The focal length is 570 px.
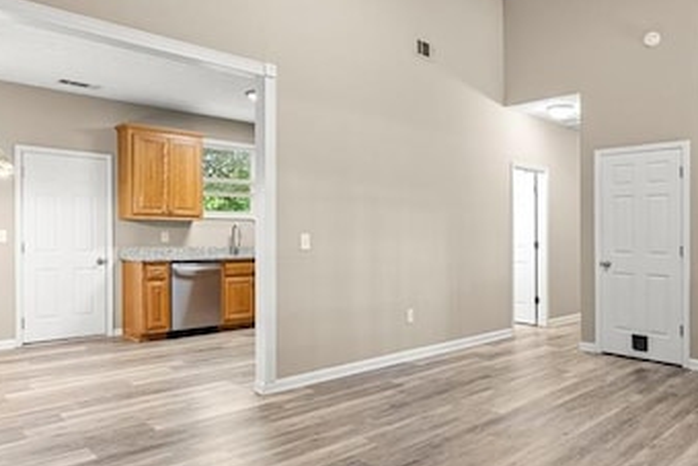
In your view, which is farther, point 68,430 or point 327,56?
point 327,56

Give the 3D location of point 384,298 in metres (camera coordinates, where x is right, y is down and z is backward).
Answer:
(0.34, 0.60, -5.12)

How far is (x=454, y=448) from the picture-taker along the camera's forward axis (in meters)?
3.12

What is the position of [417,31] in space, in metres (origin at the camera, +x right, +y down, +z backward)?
(0.67, -1.92, -5.40)

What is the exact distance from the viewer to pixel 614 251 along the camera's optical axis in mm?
5388

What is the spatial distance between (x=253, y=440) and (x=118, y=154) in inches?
195

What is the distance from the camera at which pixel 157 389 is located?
4.51 m

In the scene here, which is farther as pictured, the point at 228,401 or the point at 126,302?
the point at 126,302

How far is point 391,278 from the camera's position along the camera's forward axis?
5.18 m

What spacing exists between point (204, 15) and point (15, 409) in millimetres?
2999

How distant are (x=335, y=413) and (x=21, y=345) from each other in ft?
14.1

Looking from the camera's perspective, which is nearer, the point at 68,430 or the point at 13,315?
the point at 68,430

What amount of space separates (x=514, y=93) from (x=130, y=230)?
194 inches

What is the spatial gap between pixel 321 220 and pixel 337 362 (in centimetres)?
119

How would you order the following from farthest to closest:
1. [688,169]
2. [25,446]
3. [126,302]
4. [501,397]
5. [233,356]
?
[126,302] > [233,356] > [688,169] > [501,397] > [25,446]

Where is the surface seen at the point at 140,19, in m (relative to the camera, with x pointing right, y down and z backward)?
(-1.29, -1.34, -3.66)

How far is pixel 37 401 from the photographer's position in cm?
421

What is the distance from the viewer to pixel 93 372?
16.7ft

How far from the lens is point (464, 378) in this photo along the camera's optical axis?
15.1 feet

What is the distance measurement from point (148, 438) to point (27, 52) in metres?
3.82

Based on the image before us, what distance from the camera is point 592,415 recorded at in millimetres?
3638

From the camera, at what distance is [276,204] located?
14.2 feet

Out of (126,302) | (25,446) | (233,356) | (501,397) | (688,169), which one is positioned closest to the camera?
(25,446)
